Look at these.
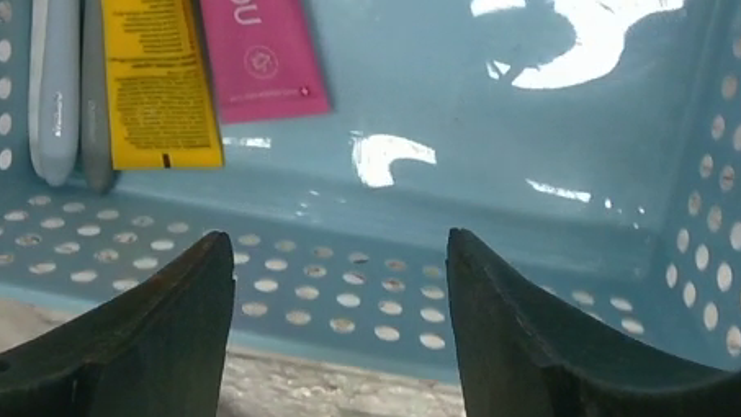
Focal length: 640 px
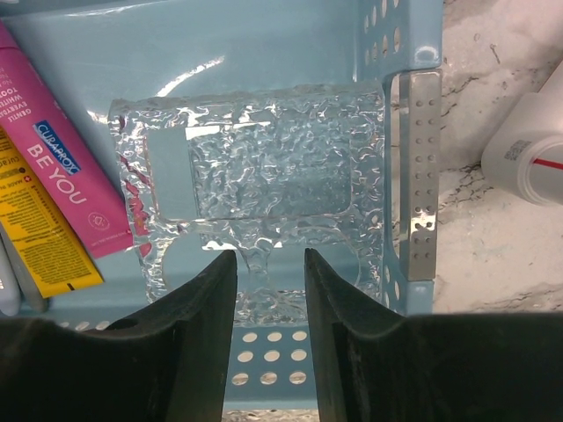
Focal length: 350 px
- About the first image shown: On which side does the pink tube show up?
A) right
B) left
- B) left
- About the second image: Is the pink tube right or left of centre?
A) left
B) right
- A) left
